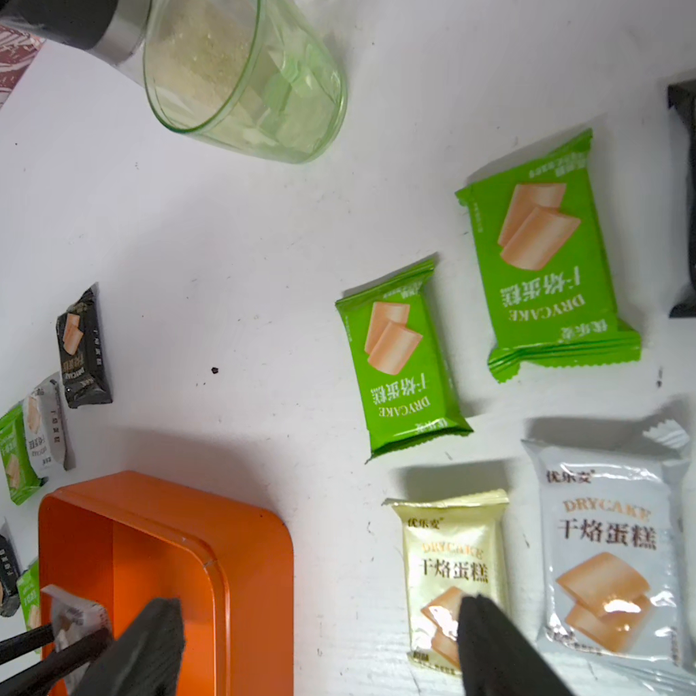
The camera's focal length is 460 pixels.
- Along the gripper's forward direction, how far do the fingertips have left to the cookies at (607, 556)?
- Roughly 0.058 m ahead of the tips.
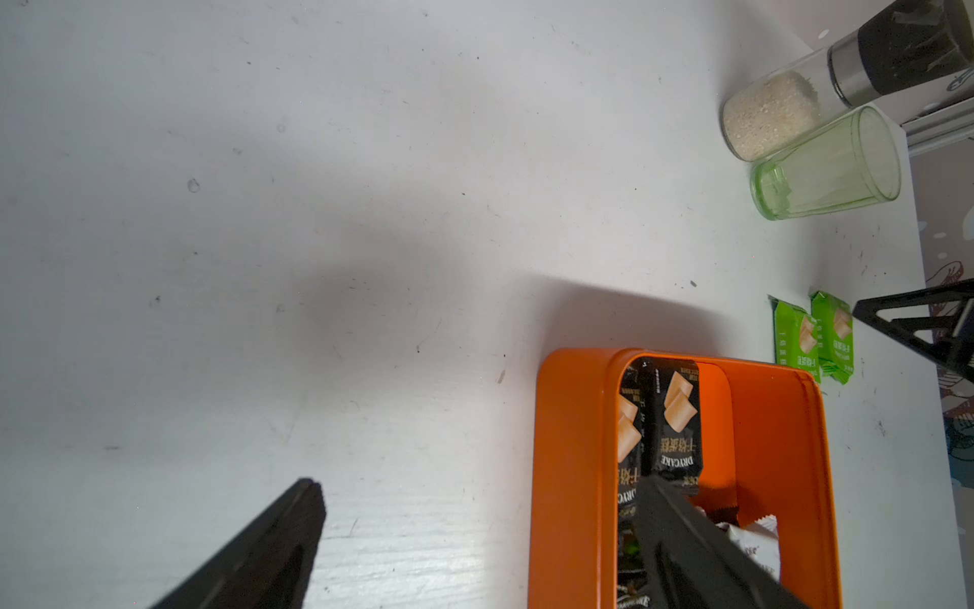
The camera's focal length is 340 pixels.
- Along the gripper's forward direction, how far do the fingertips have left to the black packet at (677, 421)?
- Roughly 0.089 m ahead of the tips.
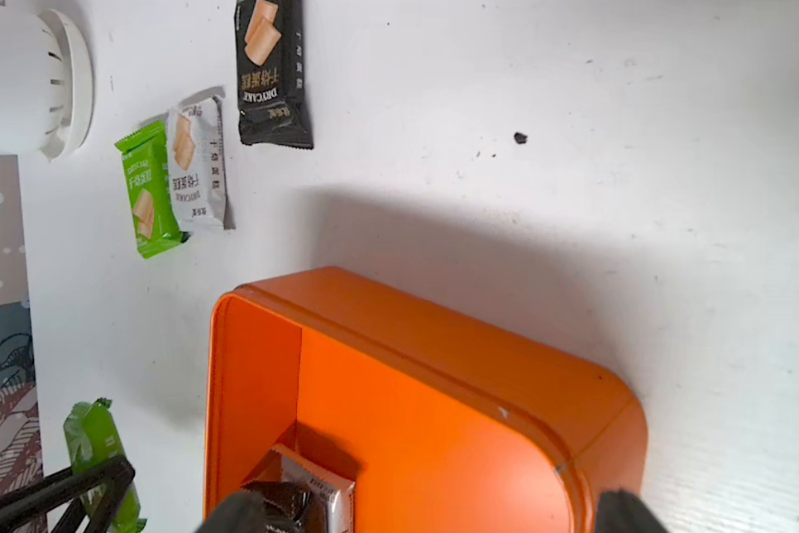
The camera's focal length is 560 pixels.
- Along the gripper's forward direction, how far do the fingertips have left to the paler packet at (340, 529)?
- Roughly 0.117 m ahead of the tips.
